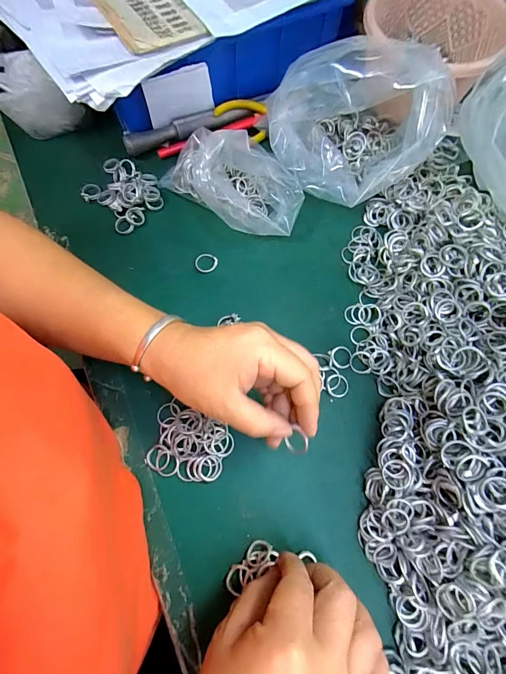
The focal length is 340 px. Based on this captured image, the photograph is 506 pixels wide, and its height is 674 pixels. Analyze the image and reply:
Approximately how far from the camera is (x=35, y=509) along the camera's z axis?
6.74 inches

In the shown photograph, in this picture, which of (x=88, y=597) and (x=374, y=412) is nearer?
(x=88, y=597)

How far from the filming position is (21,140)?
390mm

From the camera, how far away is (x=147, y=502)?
281 mm

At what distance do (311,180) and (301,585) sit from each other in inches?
13.80

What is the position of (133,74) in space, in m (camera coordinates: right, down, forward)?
(-0.105, -0.233, 0.301)

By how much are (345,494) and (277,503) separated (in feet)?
0.187

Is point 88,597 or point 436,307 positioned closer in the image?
point 88,597

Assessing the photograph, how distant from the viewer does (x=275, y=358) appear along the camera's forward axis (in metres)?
0.211

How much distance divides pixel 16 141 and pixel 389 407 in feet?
1.605

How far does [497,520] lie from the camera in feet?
0.774

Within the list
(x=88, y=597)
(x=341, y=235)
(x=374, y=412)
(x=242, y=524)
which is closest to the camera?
(x=88, y=597)

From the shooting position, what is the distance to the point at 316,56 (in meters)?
0.309

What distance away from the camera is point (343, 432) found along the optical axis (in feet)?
0.988

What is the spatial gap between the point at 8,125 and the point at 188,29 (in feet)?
0.742

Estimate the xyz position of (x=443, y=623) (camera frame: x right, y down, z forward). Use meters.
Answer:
(0.134, 0.202, 0.239)

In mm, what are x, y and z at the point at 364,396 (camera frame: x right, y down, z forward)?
(103, 55, 313)

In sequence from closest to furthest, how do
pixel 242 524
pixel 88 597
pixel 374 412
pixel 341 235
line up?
pixel 88 597
pixel 242 524
pixel 374 412
pixel 341 235

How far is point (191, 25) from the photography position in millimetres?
322

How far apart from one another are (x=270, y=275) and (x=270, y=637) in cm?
28.2

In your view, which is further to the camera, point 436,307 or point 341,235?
point 341,235

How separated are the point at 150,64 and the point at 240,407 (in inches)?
12.54

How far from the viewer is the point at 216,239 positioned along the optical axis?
0.355 metres
